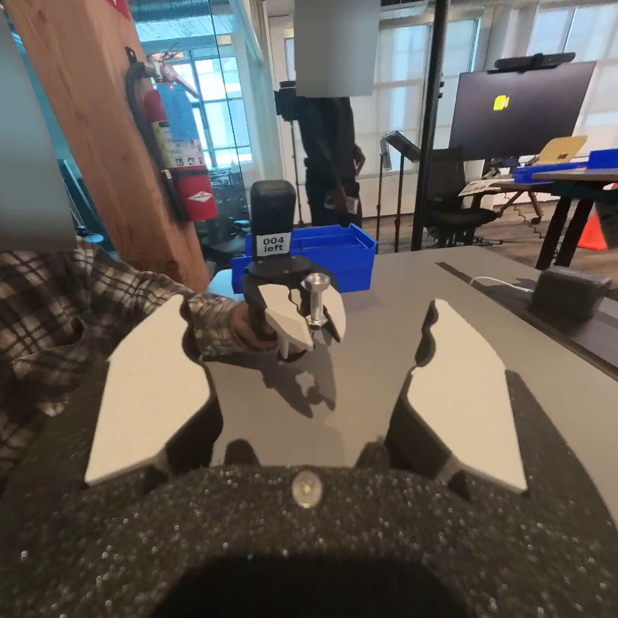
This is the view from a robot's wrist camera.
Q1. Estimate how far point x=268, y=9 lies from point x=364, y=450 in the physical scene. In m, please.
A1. Best guess: 5.577 meters.

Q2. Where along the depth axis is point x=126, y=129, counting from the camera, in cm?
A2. Estimated at 60.5 centimeters.

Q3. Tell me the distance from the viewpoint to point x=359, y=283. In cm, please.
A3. About 54.7 centimeters.

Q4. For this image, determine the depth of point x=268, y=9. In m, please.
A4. Looks like 3.659 meters.

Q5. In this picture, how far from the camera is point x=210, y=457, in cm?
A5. It's 24.9 centimeters away.

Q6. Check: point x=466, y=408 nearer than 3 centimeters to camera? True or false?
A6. false

